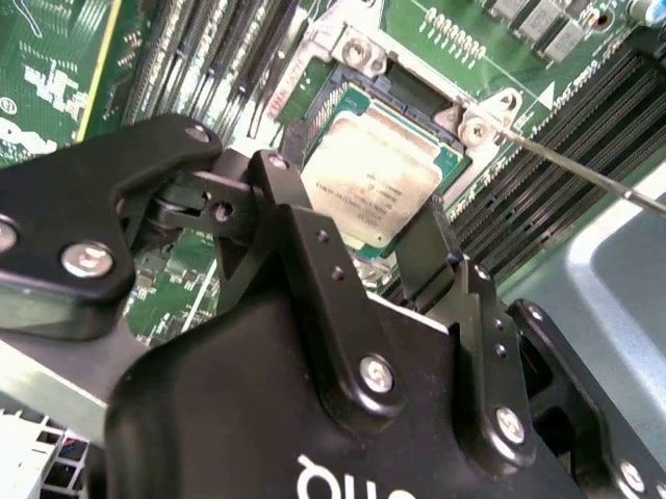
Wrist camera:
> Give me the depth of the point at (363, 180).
5.8 in
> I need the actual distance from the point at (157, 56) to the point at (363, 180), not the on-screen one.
3.0 in
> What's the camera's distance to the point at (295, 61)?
5.0 in
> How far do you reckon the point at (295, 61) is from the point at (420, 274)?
3.1 in
